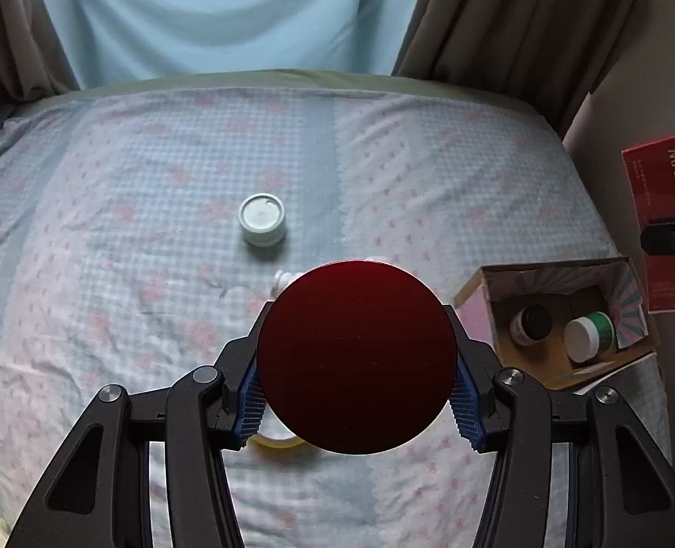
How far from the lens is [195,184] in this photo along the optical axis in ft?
1.746

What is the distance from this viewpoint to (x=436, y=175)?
1.972 ft

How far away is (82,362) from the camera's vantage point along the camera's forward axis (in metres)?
0.369

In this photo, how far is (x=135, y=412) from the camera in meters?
0.072

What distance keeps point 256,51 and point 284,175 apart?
1.648 feet

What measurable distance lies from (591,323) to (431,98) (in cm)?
60.3

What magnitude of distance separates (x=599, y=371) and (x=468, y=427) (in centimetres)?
44.8

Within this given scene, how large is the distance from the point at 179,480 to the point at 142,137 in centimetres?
70.6

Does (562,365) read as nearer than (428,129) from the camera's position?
Yes

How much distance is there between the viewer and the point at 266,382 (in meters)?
0.090

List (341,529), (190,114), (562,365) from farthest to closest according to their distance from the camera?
(190,114), (562,365), (341,529)

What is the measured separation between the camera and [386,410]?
87 mm

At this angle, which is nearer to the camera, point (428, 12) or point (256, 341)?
point (256, 341)

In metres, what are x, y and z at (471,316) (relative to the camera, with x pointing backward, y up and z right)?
(-0.426, -0.059, 0.178)

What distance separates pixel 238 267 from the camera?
18.74 inches

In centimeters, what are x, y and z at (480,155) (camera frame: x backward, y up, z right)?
(-63.9, 24.7, 30.1)

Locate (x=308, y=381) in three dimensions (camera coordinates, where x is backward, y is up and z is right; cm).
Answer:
(-8.9, -2.9, -0.8)

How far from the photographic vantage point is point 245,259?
484 mm

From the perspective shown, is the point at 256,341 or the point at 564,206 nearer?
the point at 256,341

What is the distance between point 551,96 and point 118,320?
112.2 centimetres

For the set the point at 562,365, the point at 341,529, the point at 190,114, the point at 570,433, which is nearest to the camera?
the point at 570,433

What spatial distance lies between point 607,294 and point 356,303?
2.068 feet

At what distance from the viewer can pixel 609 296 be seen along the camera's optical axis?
477 millimetres
